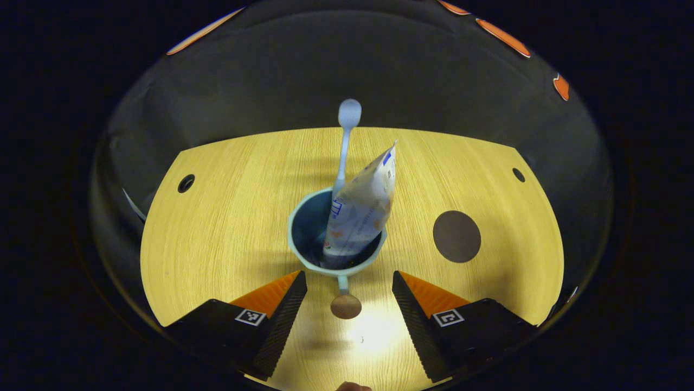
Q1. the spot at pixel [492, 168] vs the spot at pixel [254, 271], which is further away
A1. The spot at pixel [492, 168], it's more distant.

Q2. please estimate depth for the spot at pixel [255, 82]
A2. Roughly 22.8 centimeters.

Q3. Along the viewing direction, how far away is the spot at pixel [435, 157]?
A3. It's 35.8 centimeters away.

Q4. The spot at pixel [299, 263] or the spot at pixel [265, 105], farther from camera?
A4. That would be the spot at pixel [265, 105].

